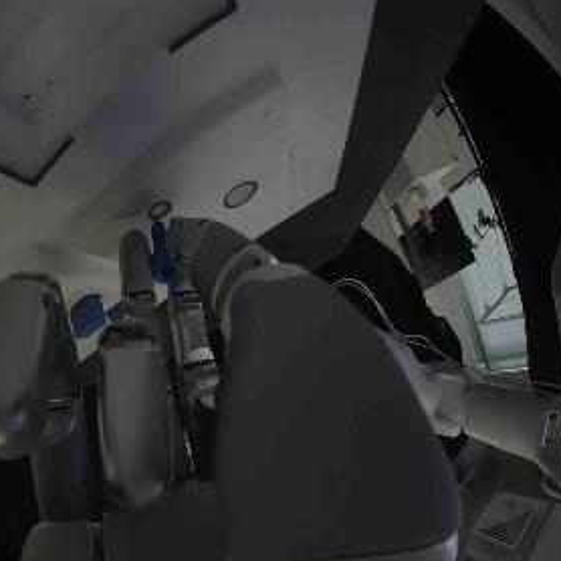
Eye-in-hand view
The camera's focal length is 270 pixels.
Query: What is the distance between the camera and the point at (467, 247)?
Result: 1.366 meters.
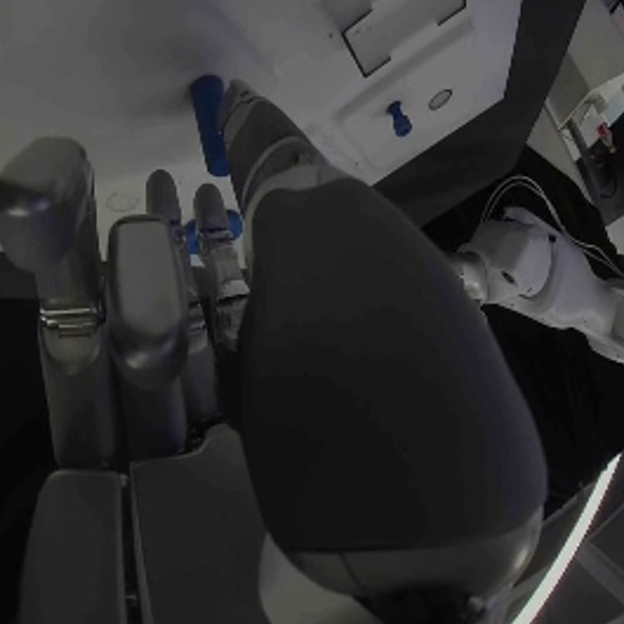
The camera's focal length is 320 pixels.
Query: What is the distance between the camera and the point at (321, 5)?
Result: 0.119 meters.
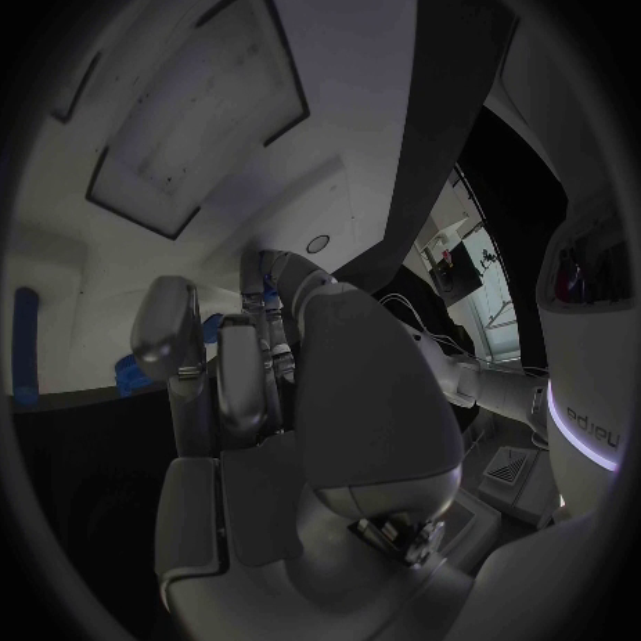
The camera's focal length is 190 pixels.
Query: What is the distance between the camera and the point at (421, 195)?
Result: 0.184 meters.
